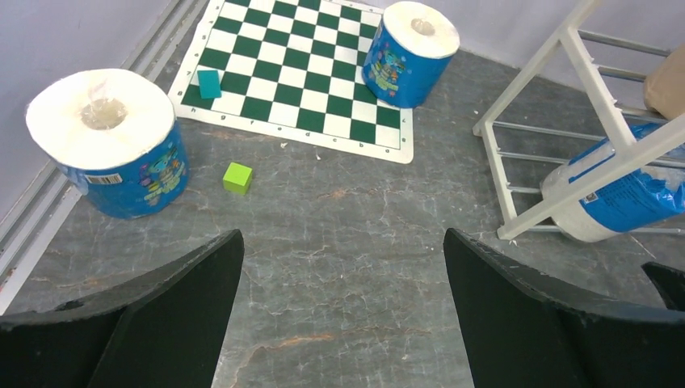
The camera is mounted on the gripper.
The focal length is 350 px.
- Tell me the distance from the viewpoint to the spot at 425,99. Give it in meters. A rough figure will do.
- About 0.55 m.
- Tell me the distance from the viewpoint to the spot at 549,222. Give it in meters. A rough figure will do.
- About 0.50 m.
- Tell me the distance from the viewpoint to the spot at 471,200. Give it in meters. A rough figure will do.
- About 0.48 m.
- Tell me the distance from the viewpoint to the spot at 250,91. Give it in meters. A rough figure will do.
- About 0.48 m.
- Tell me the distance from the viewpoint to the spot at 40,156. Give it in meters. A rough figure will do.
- About 0.40 m.
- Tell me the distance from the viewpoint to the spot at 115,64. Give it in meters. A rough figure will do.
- About 0.48 m.
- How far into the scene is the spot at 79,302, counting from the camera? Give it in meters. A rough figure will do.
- About 0.08 m.
